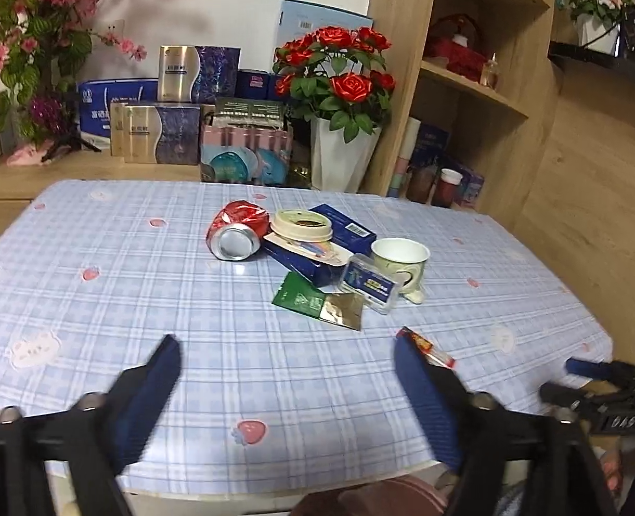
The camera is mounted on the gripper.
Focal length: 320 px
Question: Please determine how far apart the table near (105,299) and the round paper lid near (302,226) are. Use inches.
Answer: approx 10.7 inches

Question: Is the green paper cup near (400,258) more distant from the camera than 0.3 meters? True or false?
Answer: True

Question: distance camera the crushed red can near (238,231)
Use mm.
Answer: 410 millimeters or so.

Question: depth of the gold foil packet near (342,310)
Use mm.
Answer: It's 389 millimeters away.

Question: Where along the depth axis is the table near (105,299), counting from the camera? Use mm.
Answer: 321 millimeters, roughly.

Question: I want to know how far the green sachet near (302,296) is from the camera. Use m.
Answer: Maybe 0.390 meters.

